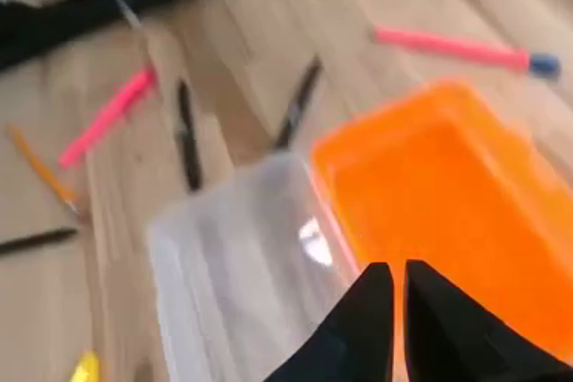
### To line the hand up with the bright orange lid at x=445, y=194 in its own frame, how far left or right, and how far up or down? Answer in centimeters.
6.1 centimeters to the right, 7.1 centimeters down

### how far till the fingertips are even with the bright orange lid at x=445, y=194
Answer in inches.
Roughly 9.8 inches

